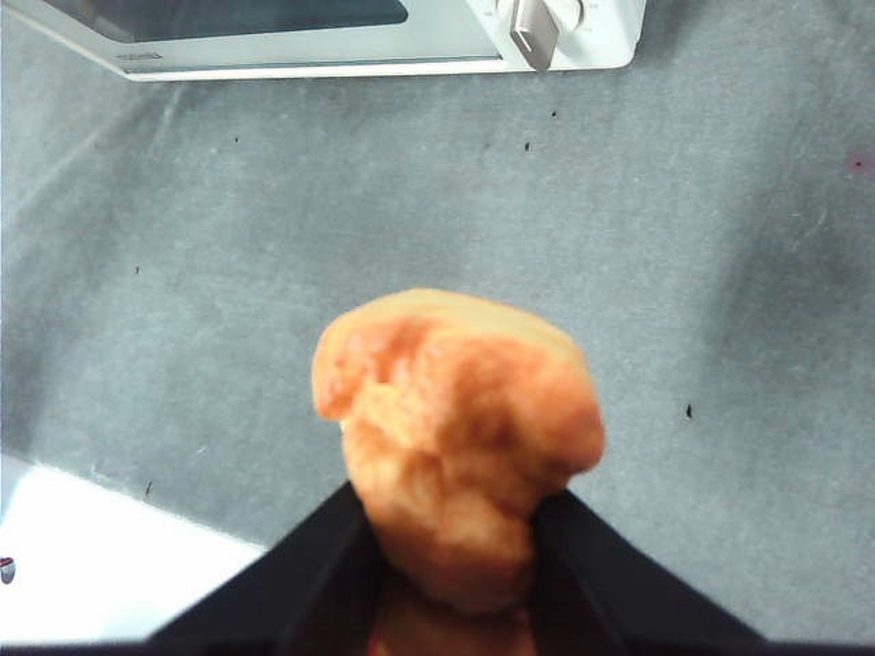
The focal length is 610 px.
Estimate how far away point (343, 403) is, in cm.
9.5
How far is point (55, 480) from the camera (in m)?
0.460
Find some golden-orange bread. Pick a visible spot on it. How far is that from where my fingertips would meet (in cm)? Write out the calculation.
Where the fingertips would meet: at (453, 474), depth ≈ 12.3 cm
Golden-orange bread: at (457, 410), depth ≈ 8.6 cm
Ahead = object depth - fingertip depth = 8.6 - 12.3 = -3.7 cm
Right of the fingertips ≈ 0.0 cm
Down from the fingertips ≈ -1.8 cm
Straight-line distance = sqrt(ahead^2 + right^2 + down^2) = sqrt((-3.7)^2 + 0.0^2 + (-1.8)^2) = 4.1 cm
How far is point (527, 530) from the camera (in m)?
0.093
